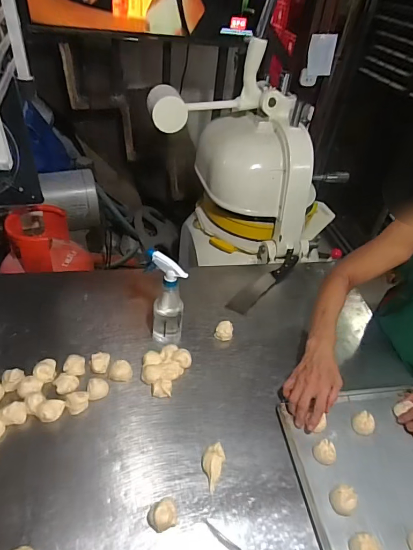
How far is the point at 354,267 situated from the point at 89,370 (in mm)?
646

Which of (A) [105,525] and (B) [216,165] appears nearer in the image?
(A) [105,525]

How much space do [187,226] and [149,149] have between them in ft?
1.931

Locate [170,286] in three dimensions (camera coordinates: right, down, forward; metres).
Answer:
(-0.075, 0.024, 0.766)

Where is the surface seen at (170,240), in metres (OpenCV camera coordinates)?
(-0.208, -0.202, 2.118)

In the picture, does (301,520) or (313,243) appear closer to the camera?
(301,520)

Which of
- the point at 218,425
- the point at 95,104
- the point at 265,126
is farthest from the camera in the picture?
the point at 95,104

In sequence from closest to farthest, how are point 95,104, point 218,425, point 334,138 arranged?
1. point 218,425
2. point 95,104
3. point 334,138

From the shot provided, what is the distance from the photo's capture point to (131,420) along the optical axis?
72.6cm

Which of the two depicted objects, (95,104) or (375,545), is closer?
(375,545)

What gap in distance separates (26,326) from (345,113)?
7.123ft

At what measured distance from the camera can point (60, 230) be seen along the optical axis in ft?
4.140

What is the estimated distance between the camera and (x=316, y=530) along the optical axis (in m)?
0.611

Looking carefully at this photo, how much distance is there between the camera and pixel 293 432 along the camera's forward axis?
2.363 ft

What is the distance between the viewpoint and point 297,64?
4.138 ft

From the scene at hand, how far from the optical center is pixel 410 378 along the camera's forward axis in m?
0.874

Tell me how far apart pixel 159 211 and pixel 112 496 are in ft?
5.595

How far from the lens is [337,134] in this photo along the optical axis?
2344 millimetres

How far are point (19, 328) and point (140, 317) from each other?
0.282m

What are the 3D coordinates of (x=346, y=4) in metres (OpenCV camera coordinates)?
(0.747, -1.448, 1.942)

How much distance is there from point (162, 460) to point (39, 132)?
1237 mm

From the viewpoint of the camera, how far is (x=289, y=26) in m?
1.246

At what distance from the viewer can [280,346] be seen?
907mm
